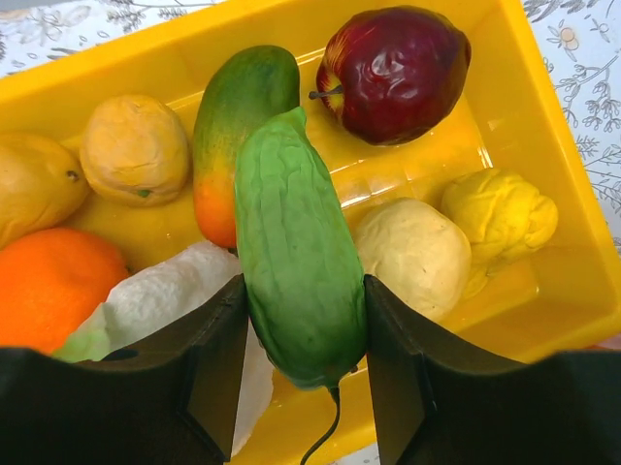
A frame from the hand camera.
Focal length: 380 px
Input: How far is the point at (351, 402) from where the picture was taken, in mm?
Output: Looks like 226mm.
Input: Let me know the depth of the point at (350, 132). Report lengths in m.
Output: Approximately 0.225m.
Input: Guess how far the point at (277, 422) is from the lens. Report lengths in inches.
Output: The point at (277, 422) sits about 9.1in away.
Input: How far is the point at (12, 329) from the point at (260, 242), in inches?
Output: About 5.6in apart.
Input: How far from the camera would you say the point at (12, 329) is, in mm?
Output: The point at (12, 329) sits about 179mm away.
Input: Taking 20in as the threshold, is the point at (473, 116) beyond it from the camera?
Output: no
